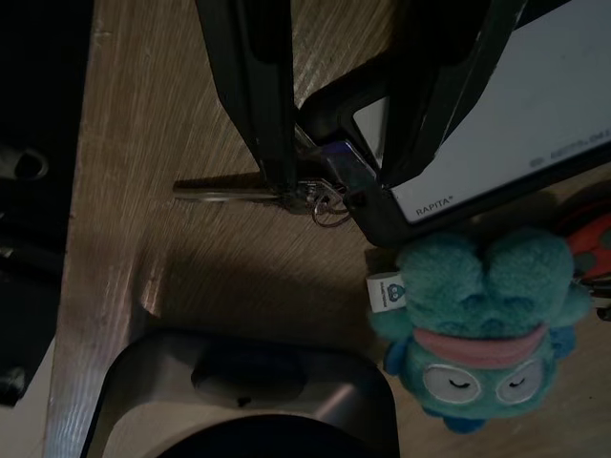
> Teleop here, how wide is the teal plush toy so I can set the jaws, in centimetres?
8.5
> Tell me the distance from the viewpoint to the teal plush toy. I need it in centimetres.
14.9
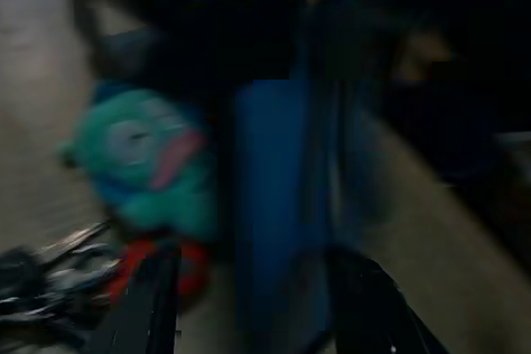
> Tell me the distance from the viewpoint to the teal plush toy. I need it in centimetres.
23.6
